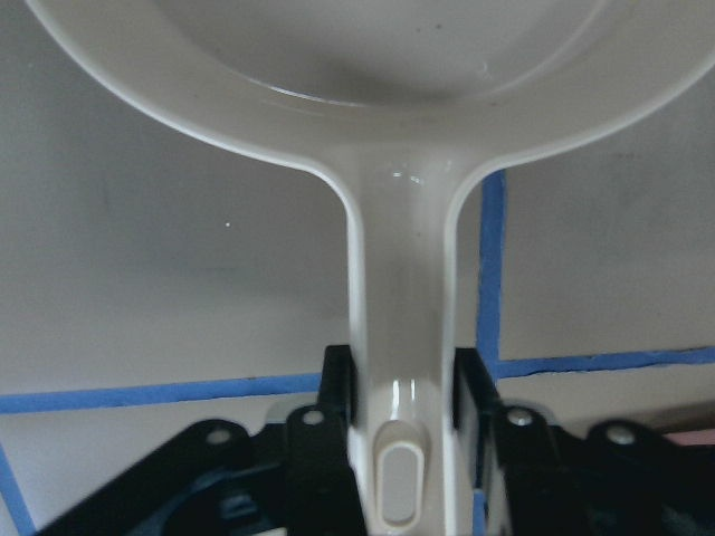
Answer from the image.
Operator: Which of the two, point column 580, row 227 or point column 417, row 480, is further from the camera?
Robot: point column 580, row 227
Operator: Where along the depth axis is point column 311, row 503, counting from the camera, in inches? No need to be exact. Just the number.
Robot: 3
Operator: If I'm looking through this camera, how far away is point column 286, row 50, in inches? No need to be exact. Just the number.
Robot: 7
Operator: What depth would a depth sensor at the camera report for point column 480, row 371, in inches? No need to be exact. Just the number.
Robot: 5
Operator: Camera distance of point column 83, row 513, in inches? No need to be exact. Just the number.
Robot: 3
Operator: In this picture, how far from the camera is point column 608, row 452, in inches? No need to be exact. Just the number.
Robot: 4
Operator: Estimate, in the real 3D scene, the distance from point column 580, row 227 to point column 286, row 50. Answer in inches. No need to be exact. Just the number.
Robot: 5
